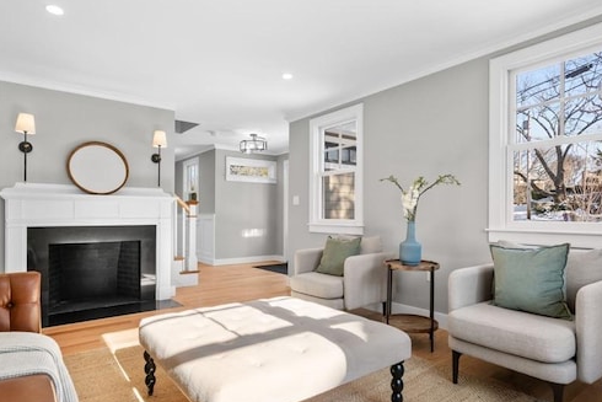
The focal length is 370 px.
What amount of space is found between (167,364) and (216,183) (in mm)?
6030

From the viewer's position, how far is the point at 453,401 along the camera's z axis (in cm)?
203

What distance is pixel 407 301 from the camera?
12.2ft

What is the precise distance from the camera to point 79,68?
355cm

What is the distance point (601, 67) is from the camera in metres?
2.68

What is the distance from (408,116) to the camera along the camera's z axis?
12.4 feet

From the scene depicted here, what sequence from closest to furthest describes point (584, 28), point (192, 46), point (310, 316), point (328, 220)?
point (310, 316) → point (584, 28) → point (192, 46) → point (328, 220)

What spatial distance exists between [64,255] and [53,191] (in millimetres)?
703

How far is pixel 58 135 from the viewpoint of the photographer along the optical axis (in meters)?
3.95

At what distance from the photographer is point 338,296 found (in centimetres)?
323

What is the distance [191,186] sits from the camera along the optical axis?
27.8 feet

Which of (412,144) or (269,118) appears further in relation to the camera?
(269,118)

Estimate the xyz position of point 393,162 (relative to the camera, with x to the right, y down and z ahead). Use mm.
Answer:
(968, -392, 3924)

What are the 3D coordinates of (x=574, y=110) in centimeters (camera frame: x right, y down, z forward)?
(200, -66, 280)

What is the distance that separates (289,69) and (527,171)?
2.28m

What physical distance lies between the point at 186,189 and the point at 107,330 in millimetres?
5766

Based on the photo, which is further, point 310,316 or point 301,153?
point 301,153

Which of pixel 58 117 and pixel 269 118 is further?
pixel 269 118

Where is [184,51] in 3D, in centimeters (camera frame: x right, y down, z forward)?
(-101, -129, 324)

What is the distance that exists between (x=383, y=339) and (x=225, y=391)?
847 millimetres

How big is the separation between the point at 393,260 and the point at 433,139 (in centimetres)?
122

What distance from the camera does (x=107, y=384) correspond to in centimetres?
216

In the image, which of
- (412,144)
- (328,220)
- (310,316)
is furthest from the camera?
(328,220)
